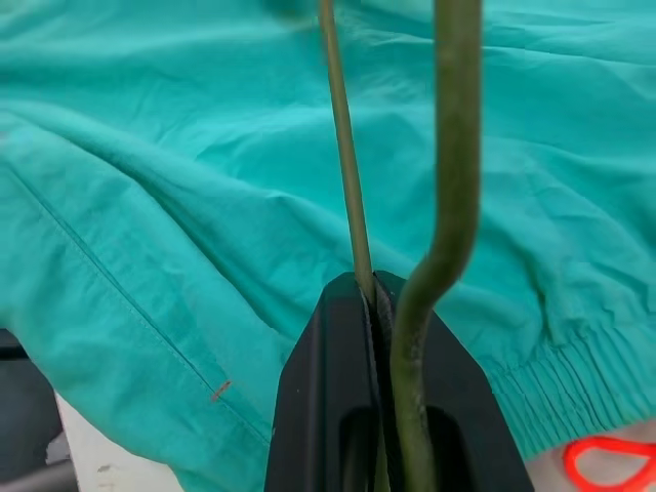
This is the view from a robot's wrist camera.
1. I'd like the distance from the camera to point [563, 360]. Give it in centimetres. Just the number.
12.9
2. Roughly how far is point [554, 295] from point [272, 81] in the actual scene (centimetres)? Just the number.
14.2
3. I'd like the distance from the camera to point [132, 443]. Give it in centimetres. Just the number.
13.3
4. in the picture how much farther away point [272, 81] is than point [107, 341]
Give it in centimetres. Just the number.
4.4
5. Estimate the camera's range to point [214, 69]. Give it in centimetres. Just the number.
18.7
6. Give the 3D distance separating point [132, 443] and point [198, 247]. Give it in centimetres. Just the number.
6.9
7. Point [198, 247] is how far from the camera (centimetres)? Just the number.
15.0
